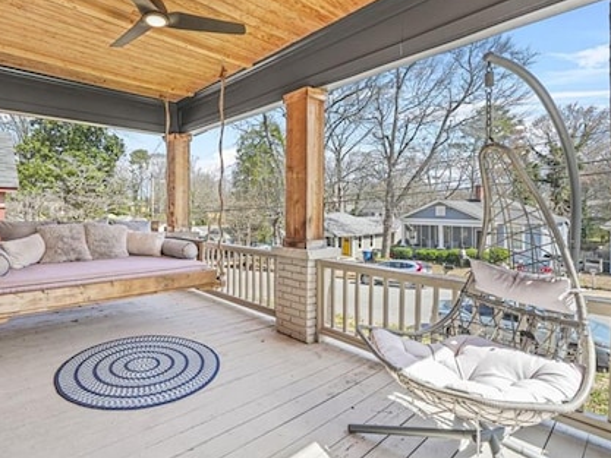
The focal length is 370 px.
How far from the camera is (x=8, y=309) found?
2.41m

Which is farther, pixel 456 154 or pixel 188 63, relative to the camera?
pixel 456 154

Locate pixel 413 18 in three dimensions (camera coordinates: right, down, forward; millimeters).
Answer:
(751, -1518, 2716)

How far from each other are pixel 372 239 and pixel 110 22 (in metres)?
5.12

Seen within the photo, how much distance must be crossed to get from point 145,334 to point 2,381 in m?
1.18

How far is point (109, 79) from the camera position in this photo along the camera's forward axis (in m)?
4.28

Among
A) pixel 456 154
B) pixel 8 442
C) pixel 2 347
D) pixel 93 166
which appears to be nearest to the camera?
pixel 8 442

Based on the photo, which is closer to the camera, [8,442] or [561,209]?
[8,442]

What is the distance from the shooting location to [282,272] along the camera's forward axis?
145 inches

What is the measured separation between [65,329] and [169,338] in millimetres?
1124

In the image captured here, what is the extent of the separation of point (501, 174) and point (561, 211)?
0.43m

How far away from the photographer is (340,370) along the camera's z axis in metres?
2.88

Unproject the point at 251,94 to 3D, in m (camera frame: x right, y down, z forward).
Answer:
(-0.64, -1.53, 4.07)

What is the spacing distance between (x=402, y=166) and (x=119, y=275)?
5584 millimetres

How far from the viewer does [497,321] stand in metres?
2.34

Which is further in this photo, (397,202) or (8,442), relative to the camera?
(397,202)

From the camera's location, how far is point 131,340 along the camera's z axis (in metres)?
3.20

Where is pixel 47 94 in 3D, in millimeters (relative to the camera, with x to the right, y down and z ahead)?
(-3219, -1678, 4134)

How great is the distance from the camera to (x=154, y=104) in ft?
16.9

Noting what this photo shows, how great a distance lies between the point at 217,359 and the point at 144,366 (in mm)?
564

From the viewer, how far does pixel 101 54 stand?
11.7ft

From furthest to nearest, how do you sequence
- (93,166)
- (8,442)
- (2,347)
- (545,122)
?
(93,166) → (545,122) → (2,347) → (8,442)

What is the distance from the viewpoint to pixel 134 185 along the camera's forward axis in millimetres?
7976
